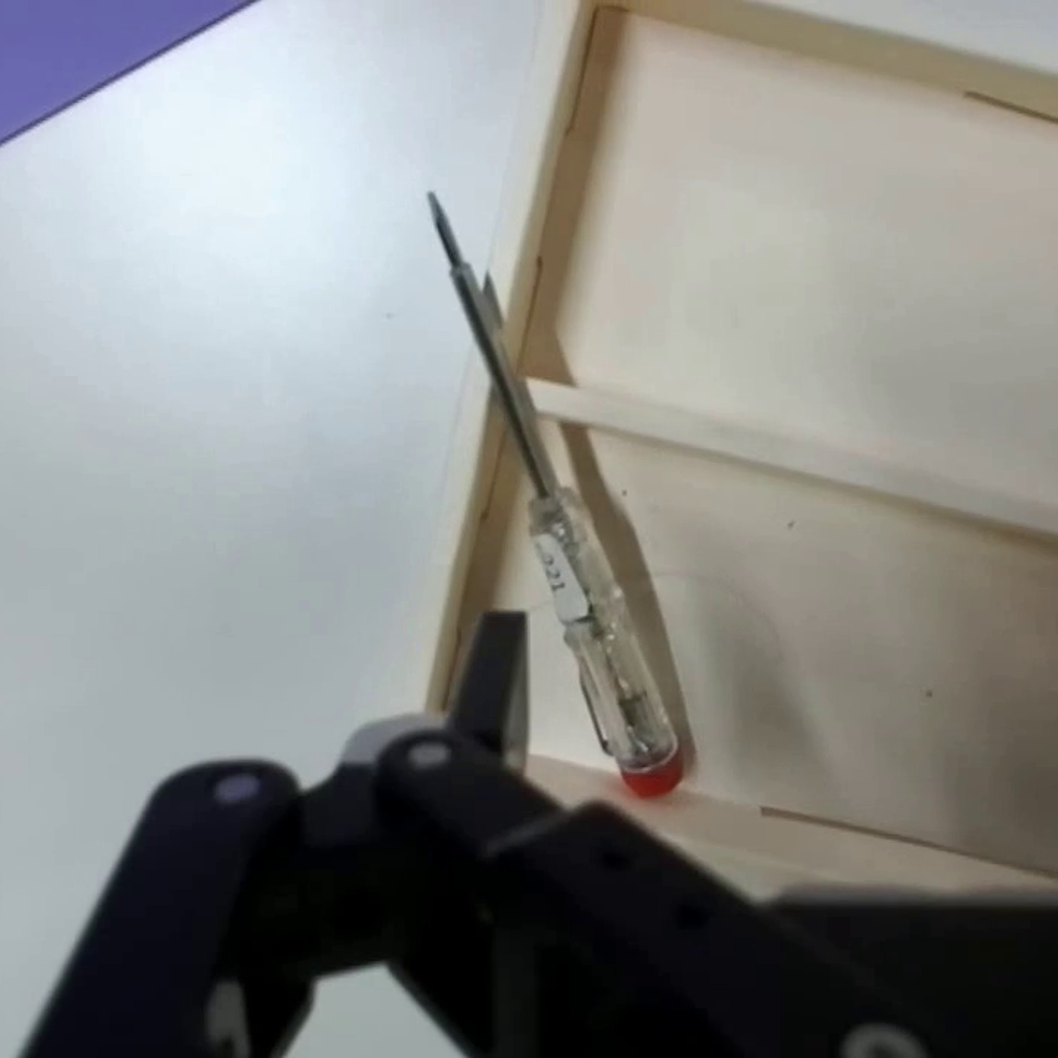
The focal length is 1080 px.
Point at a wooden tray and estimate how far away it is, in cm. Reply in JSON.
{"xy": [1030, 347], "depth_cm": 24.1}
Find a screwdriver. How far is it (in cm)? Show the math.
Pixel: (638, 739)
Edge pixels: (429, 193), (659, 794)
Span in the image = sqrt((659 - 429)^2 + (794 - 193)^2) = 644 px
Real span ≈ 14.4 cm
Distance from the camera = focal length * real span / span in the image = 1080 * 14.4 / 644 = 24.1 cm
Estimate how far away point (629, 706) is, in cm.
24.2
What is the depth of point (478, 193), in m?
0.237
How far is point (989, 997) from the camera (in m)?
0.085
